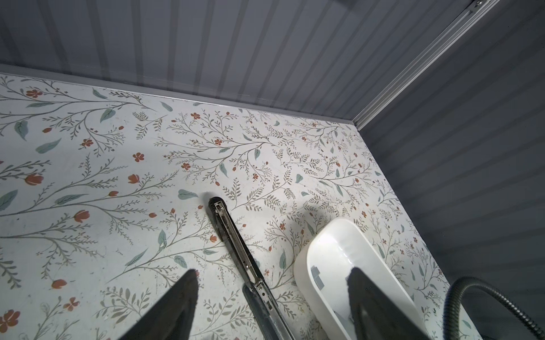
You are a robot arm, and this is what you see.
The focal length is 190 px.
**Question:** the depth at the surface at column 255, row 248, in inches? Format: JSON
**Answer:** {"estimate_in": 13.3}

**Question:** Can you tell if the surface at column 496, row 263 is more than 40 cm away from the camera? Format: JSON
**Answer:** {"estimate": true}

